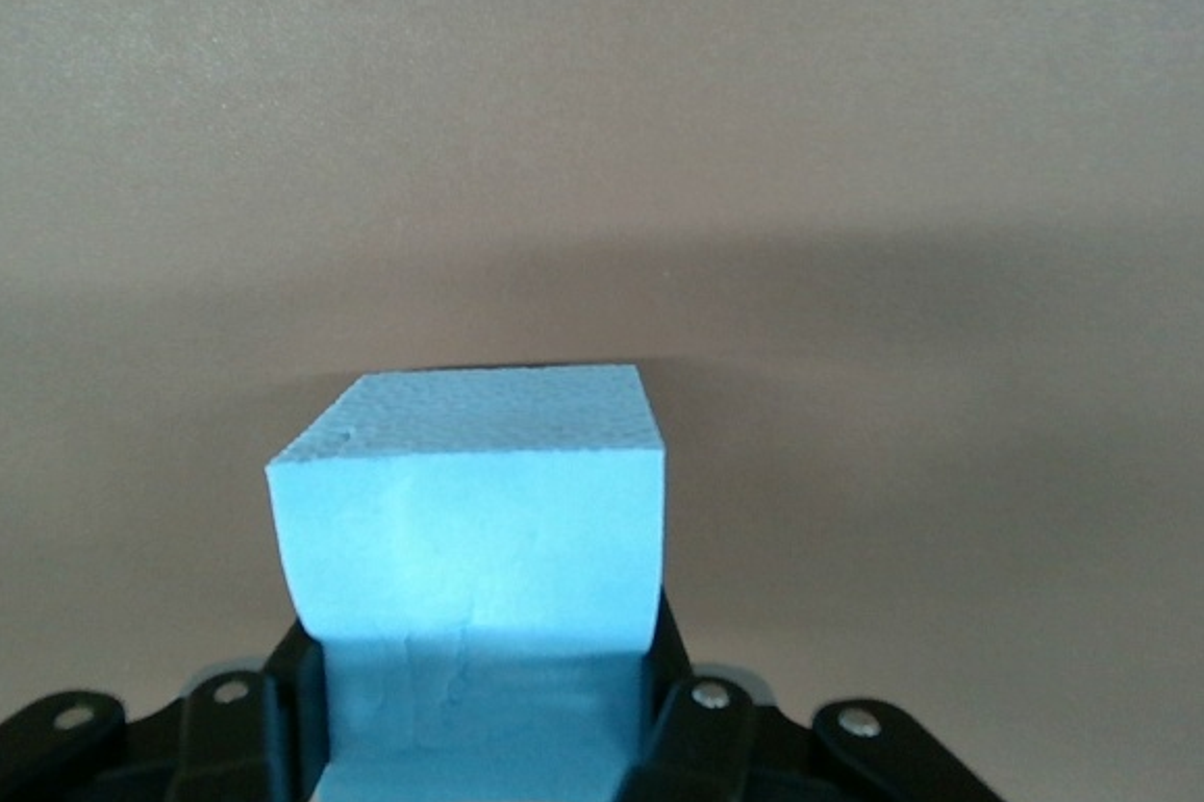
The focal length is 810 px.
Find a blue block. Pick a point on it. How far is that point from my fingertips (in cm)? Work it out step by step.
Where the fingertips would meet: at (498, 621), depth ≈ 16.4 cm
Blue block: at (469, 513), depth ≈ 12.0 cm
Ahead = object depth - fingertip depth = 12.0 - 16.4 = -4.4 cm
Right of the fingertips ≈ -0.1 cm
Down from the fingertips ≈ -3.2 cm
Distance = sqrt(ahead^2 + right^2 + down^2) = sqrt((-4.4)^2 + (-0.1)^2 + (-3.2)^2) = 5.4 cm
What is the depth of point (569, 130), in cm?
18.8
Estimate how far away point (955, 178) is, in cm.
18.9
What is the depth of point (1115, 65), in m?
0.183
